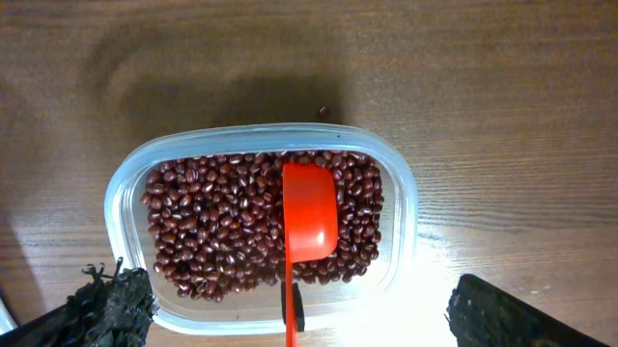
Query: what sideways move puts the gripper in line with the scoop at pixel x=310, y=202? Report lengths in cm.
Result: 0.2 centimetres right
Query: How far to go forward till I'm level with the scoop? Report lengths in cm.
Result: 7.7 centimetres
